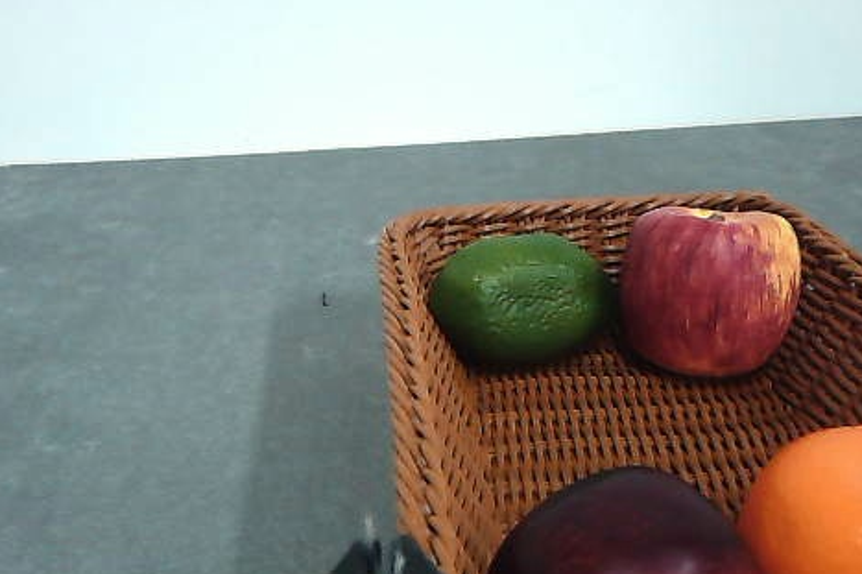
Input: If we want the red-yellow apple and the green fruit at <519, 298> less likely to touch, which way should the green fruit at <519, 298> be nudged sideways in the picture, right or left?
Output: left
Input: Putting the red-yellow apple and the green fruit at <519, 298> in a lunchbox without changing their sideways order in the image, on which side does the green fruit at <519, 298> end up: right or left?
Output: left
